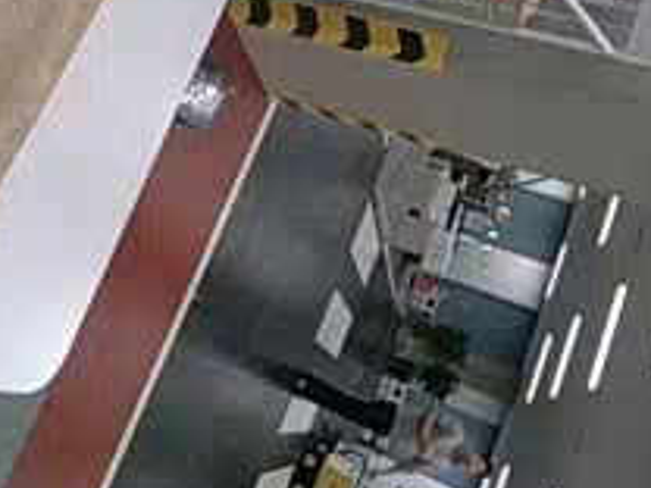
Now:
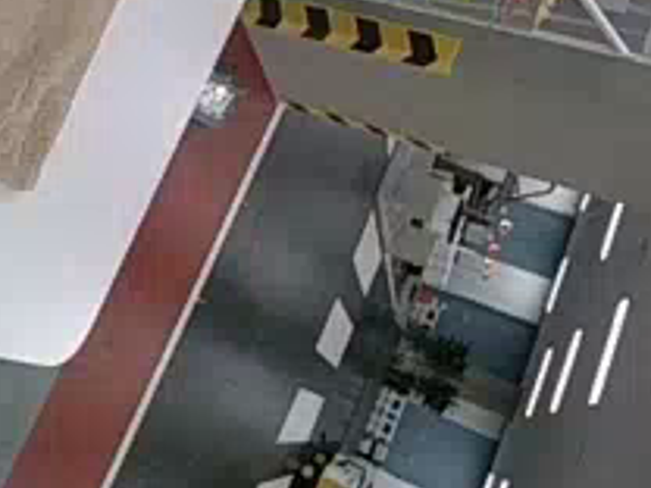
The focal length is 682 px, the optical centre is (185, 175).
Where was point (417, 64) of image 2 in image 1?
[406, 61]
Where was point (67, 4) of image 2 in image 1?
[26, 55]
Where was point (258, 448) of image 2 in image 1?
[259, 440]
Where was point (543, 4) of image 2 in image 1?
[526, 4]
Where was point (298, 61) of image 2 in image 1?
[289, 58]
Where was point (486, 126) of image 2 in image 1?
[477, 121]
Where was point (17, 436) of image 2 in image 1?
[15, 437]
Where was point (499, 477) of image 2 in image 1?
[500, 462]
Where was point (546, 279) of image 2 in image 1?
[545, 266]
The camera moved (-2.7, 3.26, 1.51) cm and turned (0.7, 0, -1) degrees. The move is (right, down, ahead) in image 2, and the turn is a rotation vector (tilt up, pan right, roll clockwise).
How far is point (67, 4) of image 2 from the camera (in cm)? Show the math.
Match in image 1: (26, 55)
Lens distortion: small
With the camera's turn undone = (26, 55) rotated by (-0.7, 0, 1) degrees = (28, 61)
Disparity in y = 61 − 4 = 57 px
Pixels from centre = 61 − 175 = -114 px
Depth = (focal length × move down − pixels from centre × move ahead) / disparity = (682 × 3.26 − (-114) × 1.51) / 57 = (2223.32 − (-172.14)) / 57 = 2395.46 / 57 = 42.0 cm
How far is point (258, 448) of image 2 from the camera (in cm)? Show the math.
Match in image 1: (259, 440)
Lens distortion: small
With the camera's turn undone = (259, 440) rotated by (-0.7, 0, 1) degrees = (255, 451)
Disparity in x = 255 − 258 = -3 px, too small to triangulate
Depth ≈ 557.8 cm
